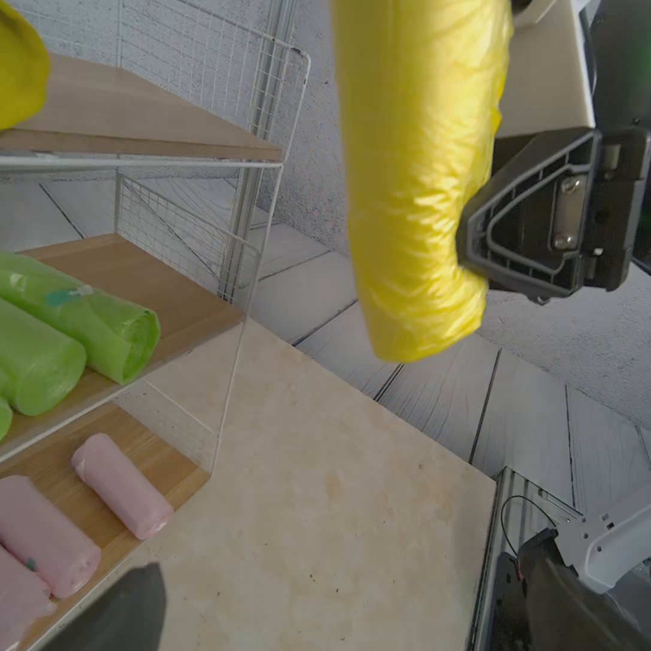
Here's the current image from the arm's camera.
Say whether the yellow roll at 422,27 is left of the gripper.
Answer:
No
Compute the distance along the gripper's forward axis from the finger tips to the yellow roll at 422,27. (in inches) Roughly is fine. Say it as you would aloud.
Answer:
Three inches
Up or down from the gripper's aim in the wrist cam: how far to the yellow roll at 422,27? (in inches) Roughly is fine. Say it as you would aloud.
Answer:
Up by four inches
